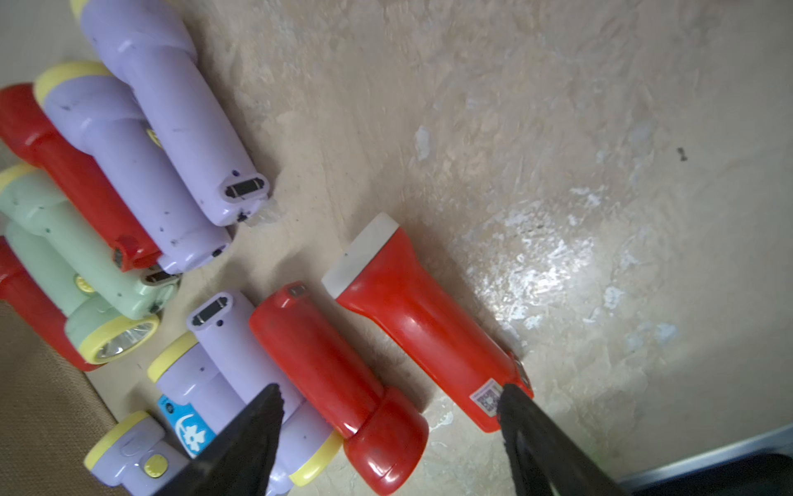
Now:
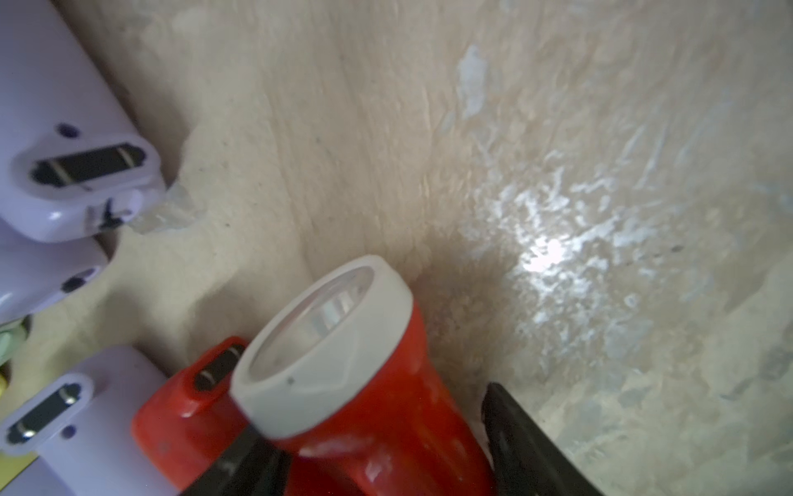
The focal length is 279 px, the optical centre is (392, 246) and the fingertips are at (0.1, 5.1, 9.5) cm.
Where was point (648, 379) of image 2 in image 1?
[539, 308]
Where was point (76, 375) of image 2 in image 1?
[224, 292]
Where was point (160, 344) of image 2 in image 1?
[254, 292]
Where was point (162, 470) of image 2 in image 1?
[264, 345]
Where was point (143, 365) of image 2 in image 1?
[248, 300]
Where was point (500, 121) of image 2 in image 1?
[438, 161]
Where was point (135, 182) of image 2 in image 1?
[259, 196]
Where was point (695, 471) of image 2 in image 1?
[579, 375]
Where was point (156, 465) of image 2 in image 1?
[261, 343]
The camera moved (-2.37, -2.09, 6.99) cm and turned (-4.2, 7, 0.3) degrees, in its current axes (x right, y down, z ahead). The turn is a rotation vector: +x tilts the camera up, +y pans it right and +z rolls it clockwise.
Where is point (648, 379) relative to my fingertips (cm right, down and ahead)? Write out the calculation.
Match in image 1: (539, 308)
Lens distortion: small
Without the rotation = (539, 308) rotated by (4.2, -7, -0.3) degrees = (497, 283)
Disparity in x = 497 − 648 = -151 px
Pixels from centre = 497 − 392 = 105 px
Depth = (focal length × move right − pixels from centre × move ahead) / disparity = (279 × (-2.37) − 105 × 6.99) / (-151) = (-661.23 − 733.95) / (-151) = -1395.18 / (-151) = 9.2 cm
Right of the camera ≈ 8.5 cm
Down from the camera ≈ 4.1 cm
From the fingertips = (right, down, depth) − fingertips = (8.5, 4.1, 9.2) − (0.1, 5.1, 9.5) = (8.4, -1.0, -0.3) cm
Between the fingers? no
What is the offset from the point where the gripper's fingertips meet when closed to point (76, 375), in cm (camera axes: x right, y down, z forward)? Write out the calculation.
Match in image 1: (224, 292)
Lens distortion: small
Without the rotation = (224, 292) rotated by (4.2, -7, -0.3) degrees = (176, 275)
Disparity in x = 176 − 76 = 100 px
Pixels from centre = 176 − 392 = -216 px
Depth = (focal length × move right − pixels from centre × move ahead) / disparity = (279 × (-2.37) − (-216) × 6.99) / 100 = (-661.23 − (-1509.84)) / 100 = 848.61 / 100 = 8.5 cm
Right of the camera ≈ -9.7 cm
Down from the camera ≈ 3.7 cm
From the fingertips = (right, down, depth) − fingertips = (-9.7, 3.7, 8.5) − (0.1, 5.1, 9.5) = (-9.8, -1.4, -1.0) cm
Between the fingers? no
